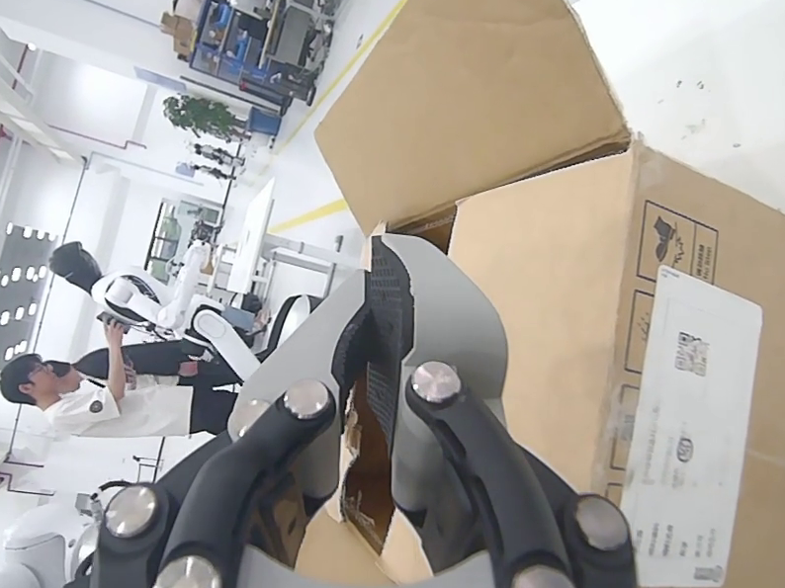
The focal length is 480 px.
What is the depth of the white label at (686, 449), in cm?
20.0
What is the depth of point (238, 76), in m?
6.17
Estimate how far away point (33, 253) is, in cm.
671.0
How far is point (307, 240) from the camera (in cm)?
389.0
